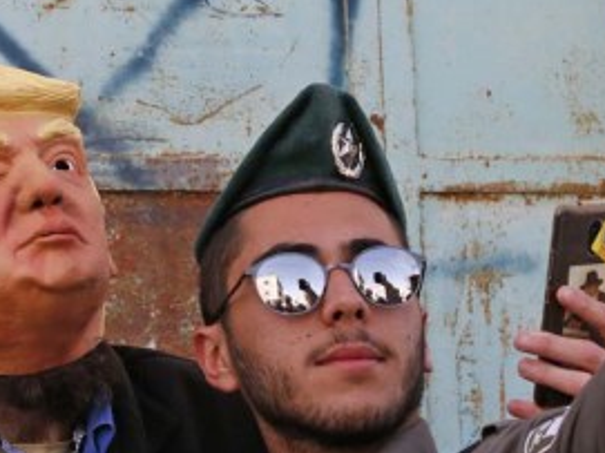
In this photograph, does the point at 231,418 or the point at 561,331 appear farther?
the point at 231,418

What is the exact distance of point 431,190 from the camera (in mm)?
4878

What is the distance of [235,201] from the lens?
338cm

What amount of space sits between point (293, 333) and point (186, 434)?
68 centimetres

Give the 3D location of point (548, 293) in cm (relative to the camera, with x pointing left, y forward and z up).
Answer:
(-35, 321, -9)

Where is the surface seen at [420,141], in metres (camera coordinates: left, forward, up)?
(-0.26, 4.90, 0.18)

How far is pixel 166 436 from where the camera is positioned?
147 inches

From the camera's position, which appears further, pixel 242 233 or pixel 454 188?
pixel 454 188

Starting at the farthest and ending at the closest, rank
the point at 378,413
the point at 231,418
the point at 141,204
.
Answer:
the point at 141,204 > the point at 231,418 > the point at 378,413

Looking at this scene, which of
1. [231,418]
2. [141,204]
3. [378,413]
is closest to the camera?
[378,413]

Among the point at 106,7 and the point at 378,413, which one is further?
the point at 106,7

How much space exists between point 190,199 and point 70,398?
1178mm

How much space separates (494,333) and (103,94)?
98 centimetres

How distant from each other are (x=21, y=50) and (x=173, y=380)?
1.10 m

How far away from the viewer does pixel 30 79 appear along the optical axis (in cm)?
377

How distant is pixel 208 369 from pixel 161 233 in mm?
1350

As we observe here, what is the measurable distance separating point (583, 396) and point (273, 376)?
24.0 inches

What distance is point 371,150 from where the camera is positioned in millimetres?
3403

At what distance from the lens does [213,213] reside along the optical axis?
342 centimetres

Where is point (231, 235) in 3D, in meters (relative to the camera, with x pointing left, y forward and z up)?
(0.11, 3.34, -0.01)

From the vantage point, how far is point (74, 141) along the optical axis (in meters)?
3.78

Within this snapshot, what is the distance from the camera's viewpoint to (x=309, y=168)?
333cm

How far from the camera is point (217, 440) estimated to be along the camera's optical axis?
12.5 ft
